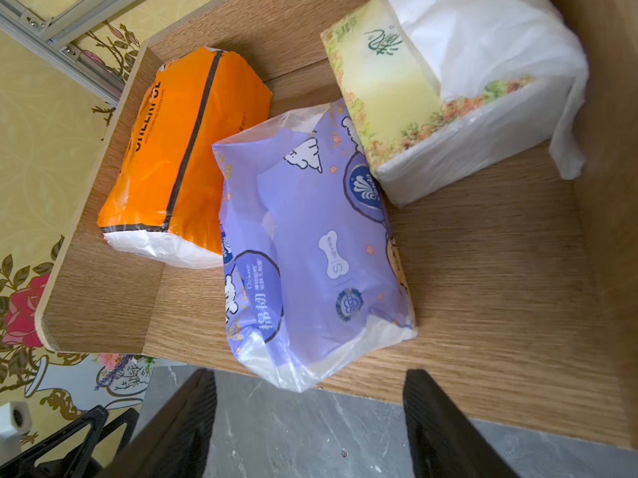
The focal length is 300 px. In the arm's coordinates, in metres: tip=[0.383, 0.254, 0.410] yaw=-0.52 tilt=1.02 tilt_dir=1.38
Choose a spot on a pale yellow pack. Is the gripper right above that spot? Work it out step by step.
Pale yellow pack: pixel (389, 86)
Spot straight below the gripper: (377, 382)
Gap right in the image ≈ 0.037 m
Gap up in the image ≈ 0.128 m
Image right, in the arm's axes = (cos(yaw), sin(yaw)) = (cos(-0.52), sin(-0.52)) = (0.868, -0.497)
Image up, in the arm's axes = (-sin(yaw), cos(yaw)) = (0.497, 0.868)
Move = gap right · image right + gap up · image up = 0.037 · (0.868, -0.497) + 0.128 · (0.497, 0.868) = (0.096, 0.093) m
New position = tip + move = (0.383, 0.254) + (0.096, 0.093) = (0.479, 0.347) m
Length of the move = √(0.096² + 0.093²) = 0.134 m
Lined up (within 0.02 m)? 0.134 ≥ 0.02, so no
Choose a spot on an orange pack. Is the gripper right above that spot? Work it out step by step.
Orange pack: pixel (188, 154)
Spot straight below the gripper: (377, 382)
Gap right in the image ≈ -0.091 m
Gap up in the image ≈ 0.122 m
Image right, in the arm's axes = (cos(yaw), sin(yaw)) = (cos(-0.52), sin(-0.52)) = (0.868, -0.497)
Image up, in the arm's axes = (-sin(yaw), cos(yaw)) = (0.497, 0.868)
Move = gap right · image right + gap up · image up = -0.091 · (0.868, -0.497) + 0.122 · (0.497, 0.868) = (-0.018, 0.151) m
New position = tip + move = (0.383, 0.254) + (-0.018, 0.151) = (0.365, 0.405) m
Length of the move = √((-0.018)² + 0.151²) = 0.152 m
Lined up (within 0.02 m)? 0.152 ≥ 0.02, so no
